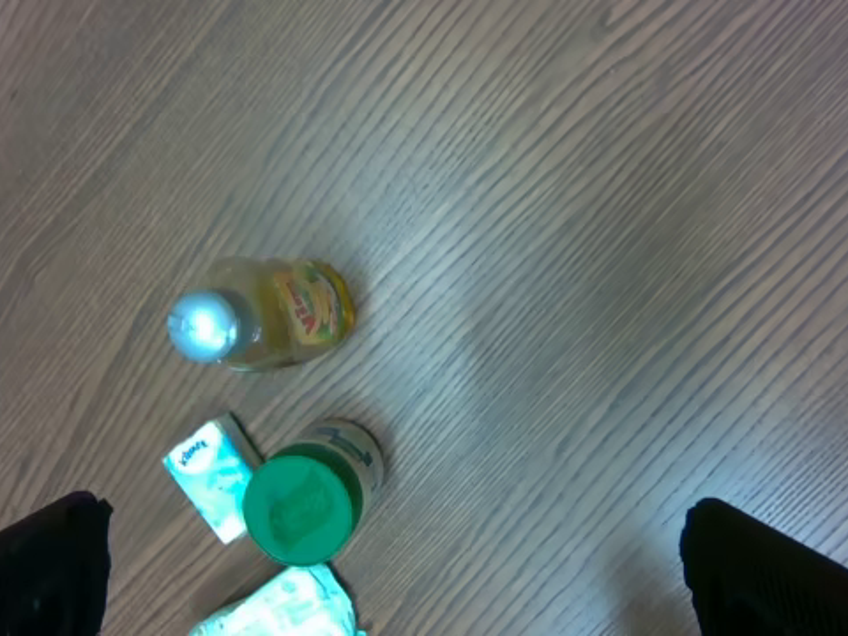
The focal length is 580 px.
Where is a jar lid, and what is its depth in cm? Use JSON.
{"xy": [295, 500], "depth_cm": 32.4}
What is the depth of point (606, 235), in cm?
36.6
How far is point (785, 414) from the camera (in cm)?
35.6
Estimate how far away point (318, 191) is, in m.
0.395
